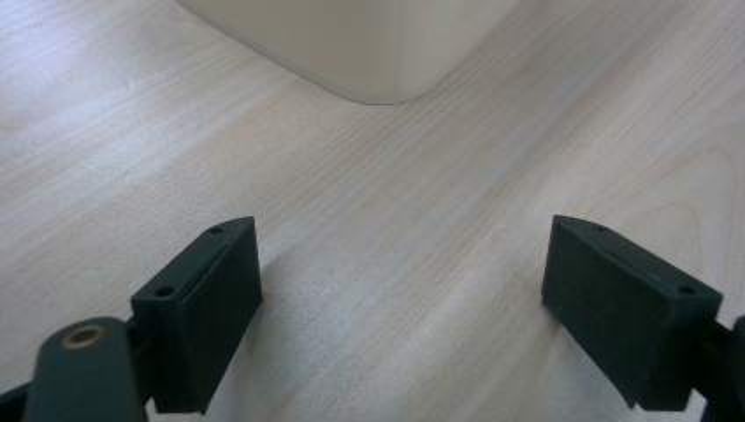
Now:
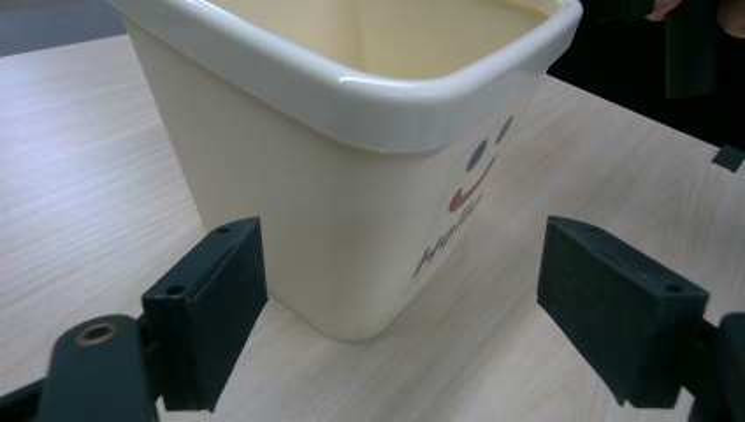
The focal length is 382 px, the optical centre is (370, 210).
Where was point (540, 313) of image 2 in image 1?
[667, 63]
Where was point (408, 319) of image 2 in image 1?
[466, 75]
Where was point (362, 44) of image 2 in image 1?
out of view
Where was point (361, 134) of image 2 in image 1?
out of view
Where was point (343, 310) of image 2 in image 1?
[367, 22]
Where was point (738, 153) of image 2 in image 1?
out of view
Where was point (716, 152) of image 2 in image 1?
out of view
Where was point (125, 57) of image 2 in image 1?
out of view
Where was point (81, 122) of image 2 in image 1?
out of view
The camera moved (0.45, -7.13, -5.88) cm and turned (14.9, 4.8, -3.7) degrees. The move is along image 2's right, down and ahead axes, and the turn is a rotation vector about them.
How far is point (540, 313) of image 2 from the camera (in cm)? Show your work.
In image 1: (667, 63)
Lens distortion: small
With the camera's turn undone = (667, 63) rotated by (-14.9, -4.8, 3.7) degrees = (609, 190)
Parallax in y = 190 − 313 = -123 px
Pixels from centre = 190 − 210 = -20 px
Depth = (focal length × move down − pixels from centre × move ahead) / parallax = (382 × (-7.13) − (-20) × (-5.88)) / (-123) = (-2723.66 − 117.6) / (-123) = -2841.26 / (-123) = 23.1 cm
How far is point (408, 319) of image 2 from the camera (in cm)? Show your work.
In image 1: (466, 75)
Lens distortion: small
With the camera's turn undone = (466, 75) rotated by (-14.9, -4.8, 3.7) degrees = (433, 186)
Parallax in y = 186 − 319 = -133 px
Pixels from centre = 186 − 210 = -24 px
Depth = (focal length × move down − pixels from centre × move ahead) / parallax = (382 × (-7.13) − (-24) × (-5.88)) / (-133) = (-2723.66 − 141.12) / (-133) = -2864.78 / (-133) = 21.5 cm
